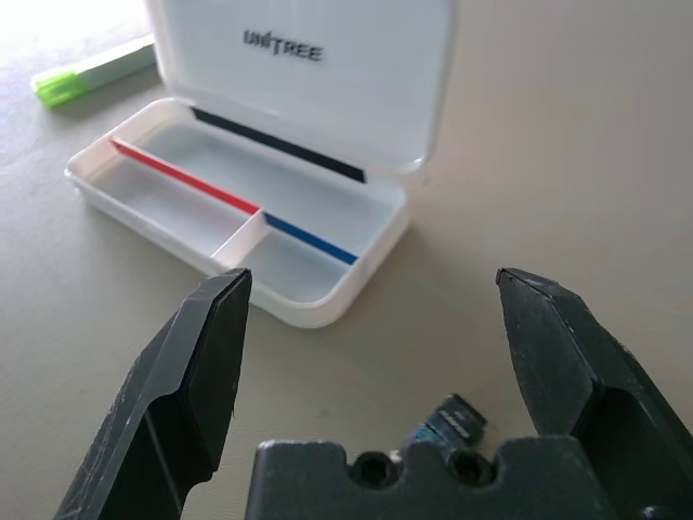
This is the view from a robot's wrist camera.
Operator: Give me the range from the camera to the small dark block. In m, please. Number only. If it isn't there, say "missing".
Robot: 0.141
